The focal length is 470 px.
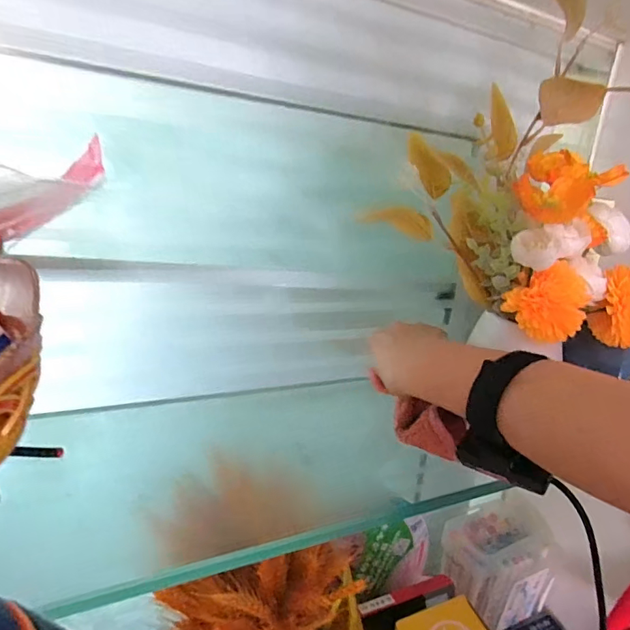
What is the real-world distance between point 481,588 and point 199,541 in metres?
0.389

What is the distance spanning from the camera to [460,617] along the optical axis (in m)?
0.479

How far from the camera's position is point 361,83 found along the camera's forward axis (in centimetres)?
47.7

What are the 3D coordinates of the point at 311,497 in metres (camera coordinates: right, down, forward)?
(0.002, 0.209, 0.525)

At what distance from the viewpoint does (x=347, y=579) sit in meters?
0.452

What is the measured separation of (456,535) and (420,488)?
0.085 metres

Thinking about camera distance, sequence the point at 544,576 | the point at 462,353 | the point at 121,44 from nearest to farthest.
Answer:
the point at 462,353, the point at 121,44, the point at 544,576

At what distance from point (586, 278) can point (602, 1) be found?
370mm

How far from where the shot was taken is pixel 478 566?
0.570m

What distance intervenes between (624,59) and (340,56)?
13.09 inches

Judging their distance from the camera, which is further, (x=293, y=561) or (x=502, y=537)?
(x=502, y=537)

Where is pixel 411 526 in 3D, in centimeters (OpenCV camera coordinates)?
(14.1, 30.2, 62.5)

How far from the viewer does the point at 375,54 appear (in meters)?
0.453

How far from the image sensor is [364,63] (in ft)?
1.509

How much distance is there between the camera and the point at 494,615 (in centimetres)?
56.1

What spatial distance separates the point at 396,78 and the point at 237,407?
36.0 cm

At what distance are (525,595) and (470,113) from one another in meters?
0.607

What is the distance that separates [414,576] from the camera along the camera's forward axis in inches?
24.01

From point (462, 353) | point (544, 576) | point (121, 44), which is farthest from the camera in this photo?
point (544, 576)

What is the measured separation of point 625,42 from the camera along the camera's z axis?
510mm

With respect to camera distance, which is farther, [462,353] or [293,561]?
[293,561]

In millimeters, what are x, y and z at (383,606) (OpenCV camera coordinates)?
(89, 368, 548)
